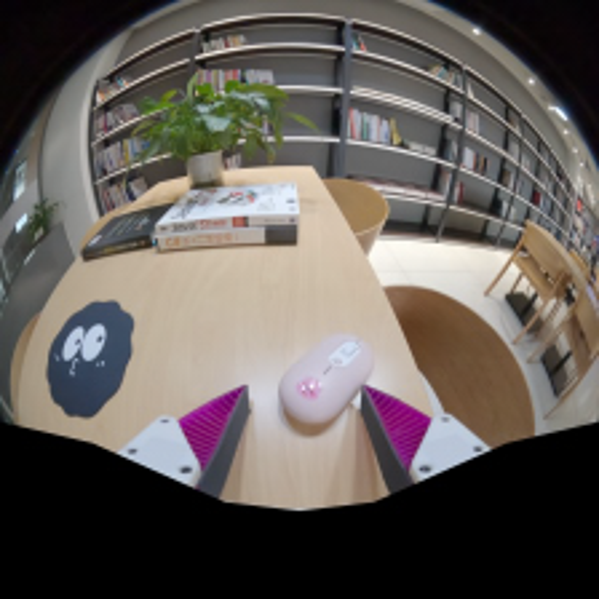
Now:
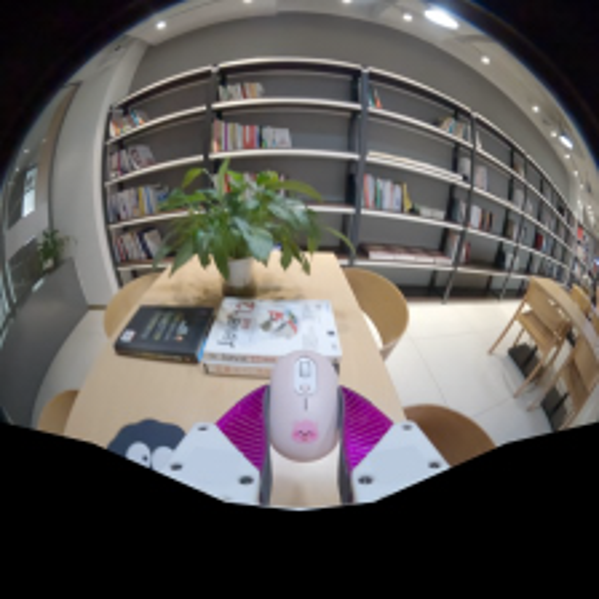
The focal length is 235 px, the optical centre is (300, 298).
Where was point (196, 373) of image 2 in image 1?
[149, 254]
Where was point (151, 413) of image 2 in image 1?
[96, 297]
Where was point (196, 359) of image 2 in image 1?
[150, 240]
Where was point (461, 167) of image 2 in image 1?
[452, 110]
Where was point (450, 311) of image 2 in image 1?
[444, 250]
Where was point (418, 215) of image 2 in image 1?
[407, 149]
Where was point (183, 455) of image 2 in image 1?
on the gripper
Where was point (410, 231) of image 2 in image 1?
[400, 166]
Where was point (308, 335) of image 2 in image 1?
[266, 203]
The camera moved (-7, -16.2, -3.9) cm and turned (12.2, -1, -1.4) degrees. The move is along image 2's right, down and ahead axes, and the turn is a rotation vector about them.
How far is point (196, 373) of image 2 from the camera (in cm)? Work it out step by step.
Same point in image 1: (149, 254)
Lens distortion: too large to triangulate
Depth ≈ 42.8 cm
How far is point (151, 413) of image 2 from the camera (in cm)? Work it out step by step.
Same point in image 1: (96, 297)
Lens distortion: too large to triangulate
Depth ≈ 32.7 cm
